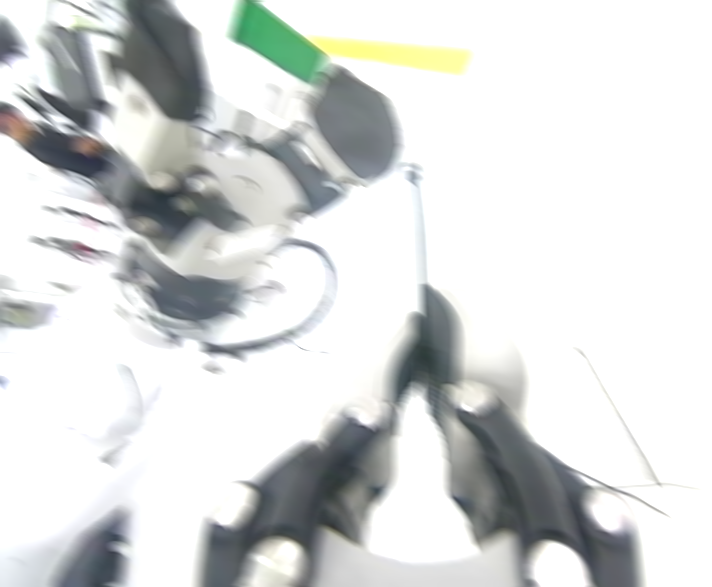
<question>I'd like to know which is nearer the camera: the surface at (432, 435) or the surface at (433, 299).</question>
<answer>the surface at (433, 299)</answer>
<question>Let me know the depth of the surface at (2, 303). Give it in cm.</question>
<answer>494.6 cm</answer>
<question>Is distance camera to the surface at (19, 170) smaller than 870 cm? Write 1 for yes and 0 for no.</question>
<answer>1</answer>
